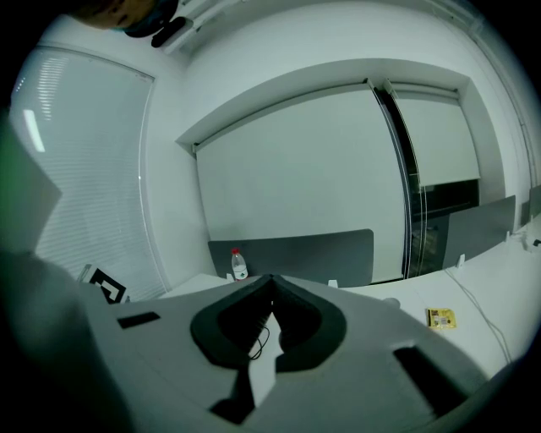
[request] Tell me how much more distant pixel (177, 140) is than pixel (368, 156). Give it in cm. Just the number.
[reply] 28.0
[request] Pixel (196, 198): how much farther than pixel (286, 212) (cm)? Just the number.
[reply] 22.6
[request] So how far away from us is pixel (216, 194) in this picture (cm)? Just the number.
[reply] 84.3
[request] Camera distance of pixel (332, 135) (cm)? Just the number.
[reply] 53.7
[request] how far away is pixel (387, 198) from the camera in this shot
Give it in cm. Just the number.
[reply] 48.2
